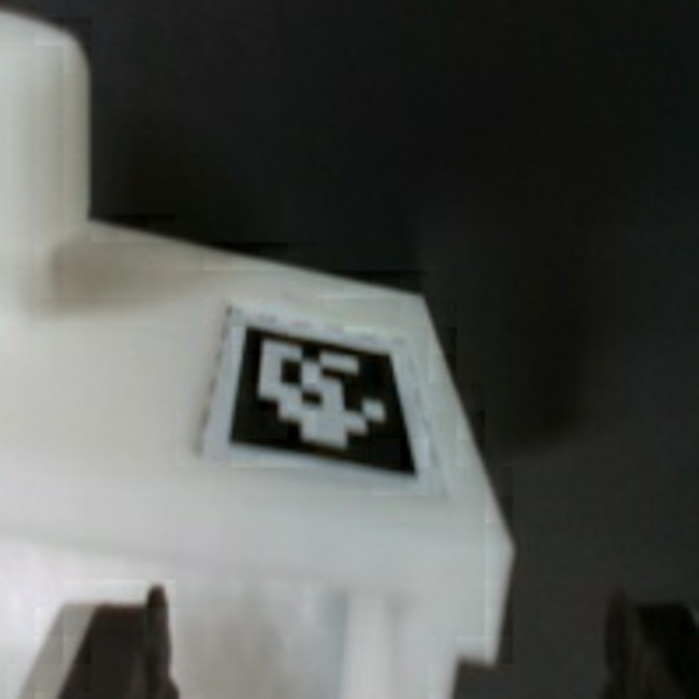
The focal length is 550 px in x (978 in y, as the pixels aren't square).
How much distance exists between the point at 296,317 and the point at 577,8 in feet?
0.169

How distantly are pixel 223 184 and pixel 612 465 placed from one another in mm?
76

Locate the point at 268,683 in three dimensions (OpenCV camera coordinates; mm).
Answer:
(-16, 36, 107)

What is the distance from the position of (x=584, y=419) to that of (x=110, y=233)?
83 mm

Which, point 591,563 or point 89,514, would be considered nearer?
point 89,514

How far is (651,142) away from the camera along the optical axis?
0.092 metres

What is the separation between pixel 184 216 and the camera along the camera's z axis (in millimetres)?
88

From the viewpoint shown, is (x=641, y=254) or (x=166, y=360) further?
(x=641, y=254)

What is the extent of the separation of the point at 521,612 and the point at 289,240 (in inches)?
2.41

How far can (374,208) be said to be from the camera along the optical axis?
0.296 feet

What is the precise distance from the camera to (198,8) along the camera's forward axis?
0.270 feet

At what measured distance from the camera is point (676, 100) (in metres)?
0.091

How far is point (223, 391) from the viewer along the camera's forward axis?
61 millimetres

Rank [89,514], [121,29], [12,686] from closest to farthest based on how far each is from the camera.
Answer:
[89,514], [121,29], [12,686]

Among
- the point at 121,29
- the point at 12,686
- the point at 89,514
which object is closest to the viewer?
the point at 89,514

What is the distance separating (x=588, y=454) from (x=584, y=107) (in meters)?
0.036

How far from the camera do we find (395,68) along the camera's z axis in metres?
0.086

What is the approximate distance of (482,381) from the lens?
98 mm

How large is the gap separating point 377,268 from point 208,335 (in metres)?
0.033

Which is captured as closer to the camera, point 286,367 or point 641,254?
point 286,367

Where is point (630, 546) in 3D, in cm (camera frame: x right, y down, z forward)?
(5.4, 2.1, 10.8)

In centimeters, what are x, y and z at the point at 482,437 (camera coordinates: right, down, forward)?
(2.4, 0.9, 10.0)

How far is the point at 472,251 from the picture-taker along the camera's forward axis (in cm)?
9.3
